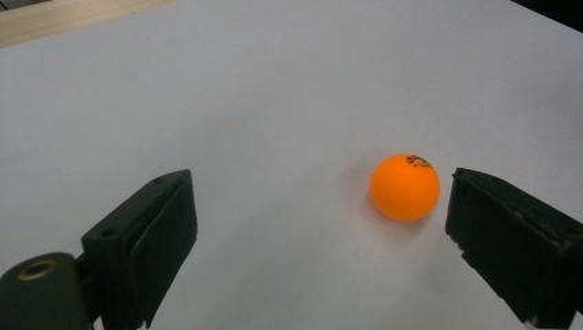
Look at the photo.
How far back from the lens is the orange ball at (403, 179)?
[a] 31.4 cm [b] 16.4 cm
[b]
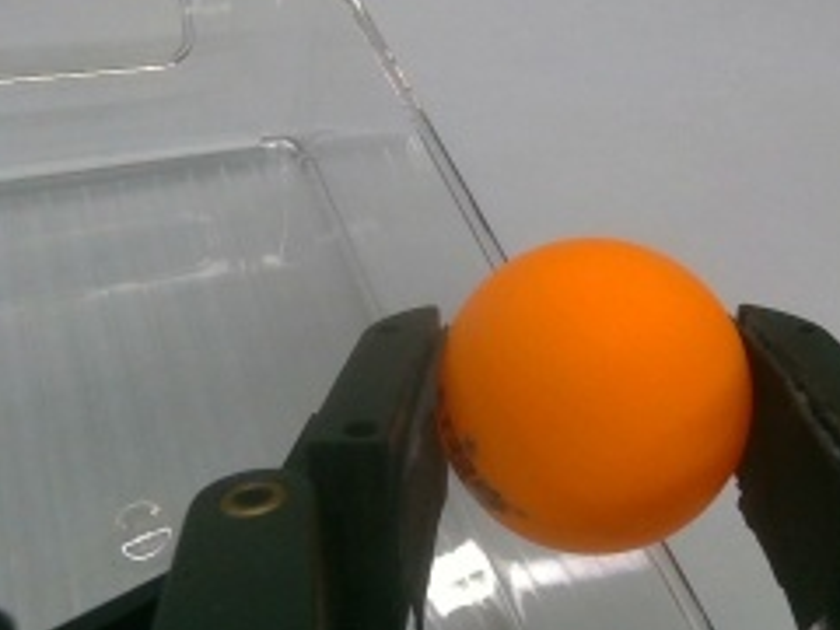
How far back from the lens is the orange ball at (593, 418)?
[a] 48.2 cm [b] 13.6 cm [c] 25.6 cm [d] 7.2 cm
[d]
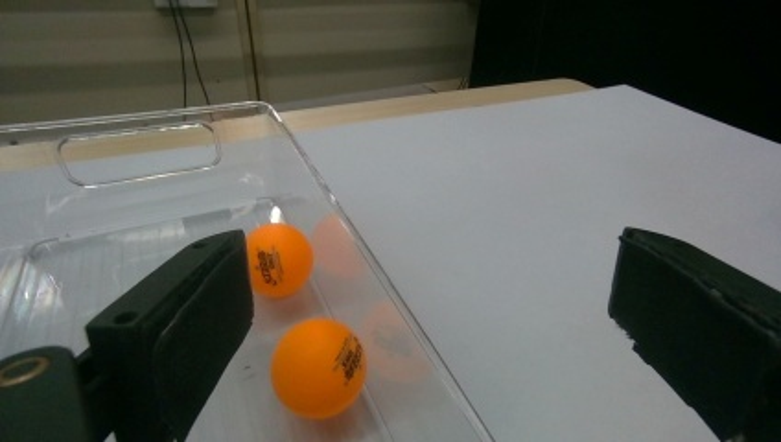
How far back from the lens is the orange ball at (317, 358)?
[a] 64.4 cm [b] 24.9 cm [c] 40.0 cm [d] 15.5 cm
[d]
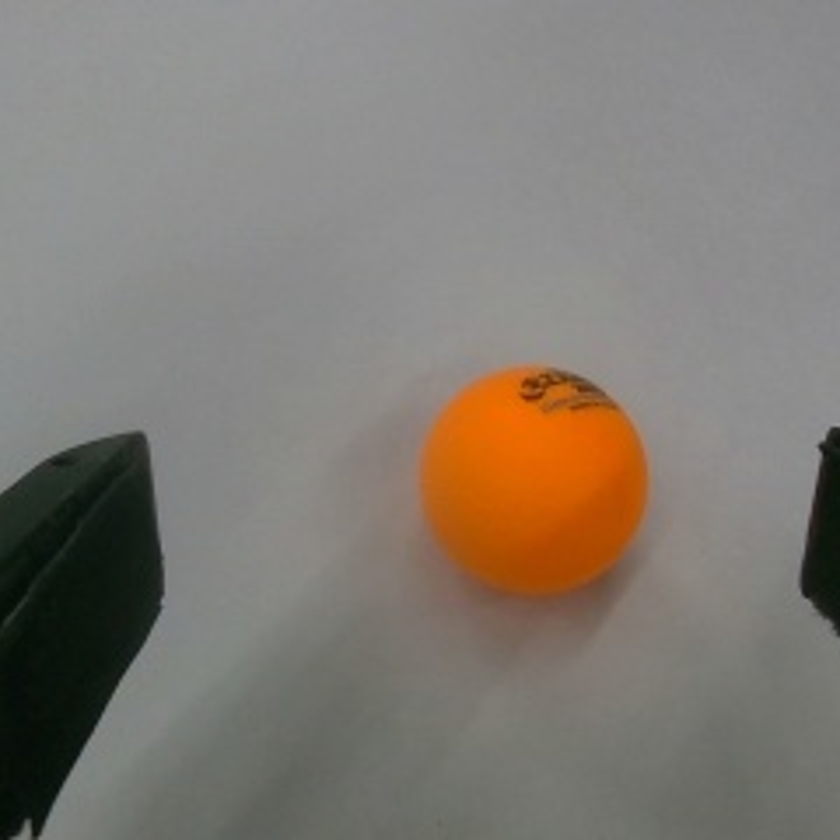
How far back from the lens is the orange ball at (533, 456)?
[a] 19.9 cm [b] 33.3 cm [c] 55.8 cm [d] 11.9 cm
[d]
